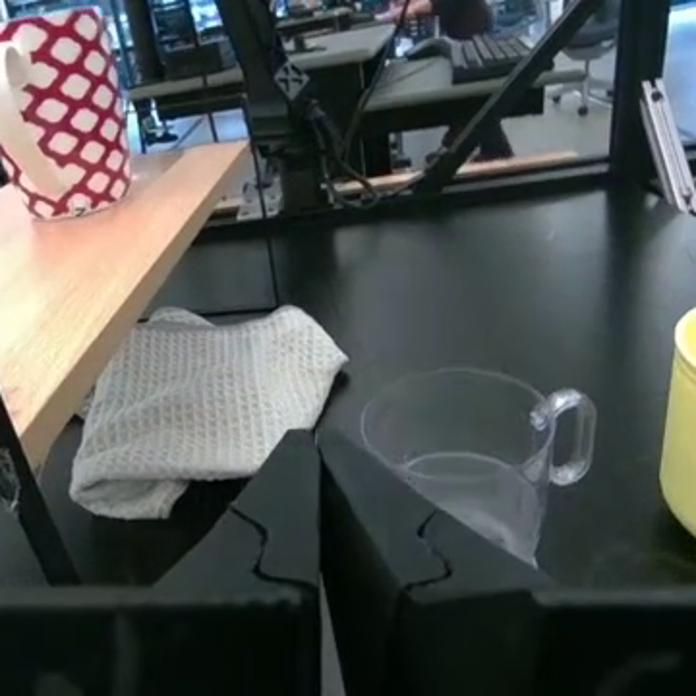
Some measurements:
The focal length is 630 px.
Would at least one of these be false in the camera view: 'the patterned mug is right of the gripper', 'the gripper is left of the patterned mug'? Return JSON.
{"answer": "yes"}
If the camera rolled a full turn around its lens axis, which side of the image would the patterned mug be on, left or right? Return JSON.
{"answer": "left"}
